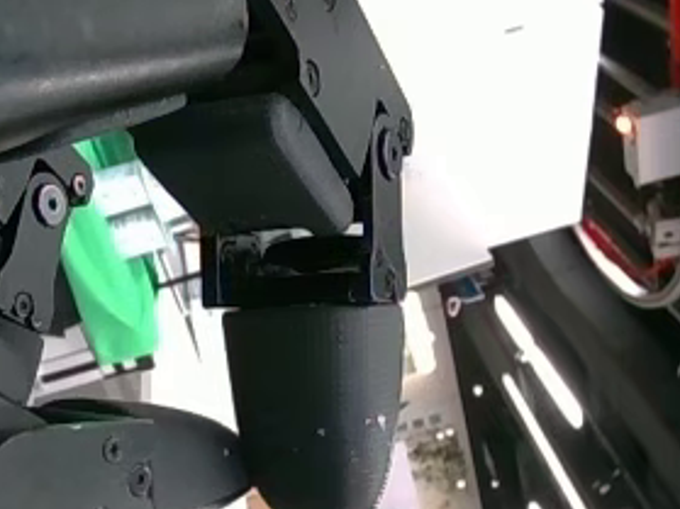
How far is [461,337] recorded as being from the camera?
6357 millimetres

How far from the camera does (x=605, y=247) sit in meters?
6.04

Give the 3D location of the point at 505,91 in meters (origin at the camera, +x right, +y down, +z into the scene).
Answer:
(0.388, -0.383, 2.330)

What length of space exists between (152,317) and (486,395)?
5395 mm

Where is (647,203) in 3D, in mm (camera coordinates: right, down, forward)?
(1663, -269, 5357)

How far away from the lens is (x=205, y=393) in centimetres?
163.7

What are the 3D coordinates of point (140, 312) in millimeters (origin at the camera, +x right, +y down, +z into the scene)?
(-233, 68, 1097)

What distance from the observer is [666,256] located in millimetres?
5320

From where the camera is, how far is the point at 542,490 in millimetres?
6368

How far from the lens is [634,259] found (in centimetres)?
592.0

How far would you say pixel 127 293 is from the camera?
3.554 feet

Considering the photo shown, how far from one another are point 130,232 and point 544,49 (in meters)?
1.45

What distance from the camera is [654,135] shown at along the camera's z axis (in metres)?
4.79

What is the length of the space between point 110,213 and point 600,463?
576.1 centimetres

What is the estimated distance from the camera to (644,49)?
17.390 ft
